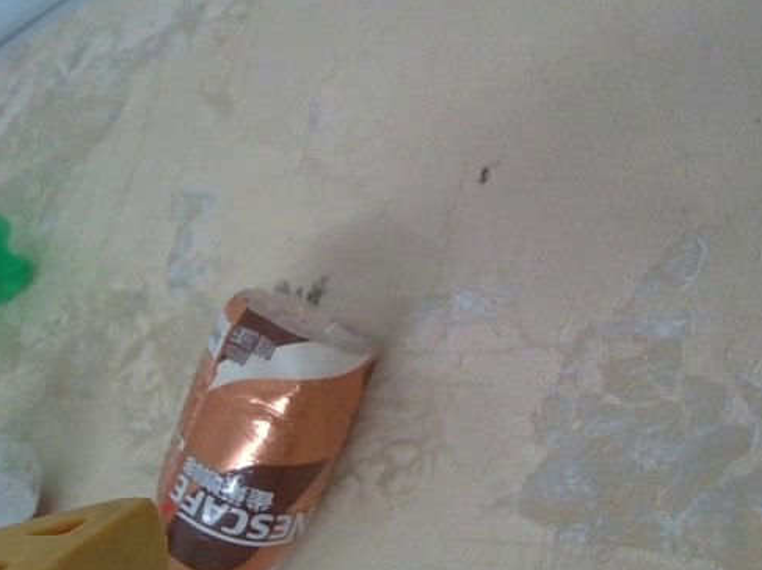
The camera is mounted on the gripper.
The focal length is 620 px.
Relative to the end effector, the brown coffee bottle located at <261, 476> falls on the left.
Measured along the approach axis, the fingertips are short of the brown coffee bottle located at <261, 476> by nine centimetres.
